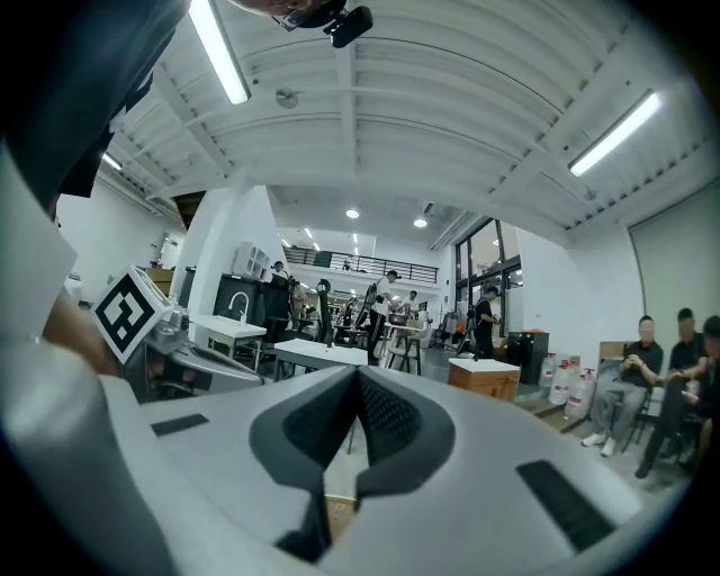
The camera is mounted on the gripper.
Of the spot at (496, 197) and the spot at (501, 244), the camera is closer to the spot at (496, 197).
The camera's distance to the spot at (387, 150) comes out to 154 centimetres.
The range from the camera to the spot at (424, 141) is 134 centimetres.
The distance separating the spot at (277, 152) and the spot at (387, 150) is roughly 134 centimetres.
The camera's distance to the spot at (407, 244) comes out to 690 centimetres.
The distance separating the spot at (501, 244) and the spot at (424, 141) is roughly 407 centimetres.
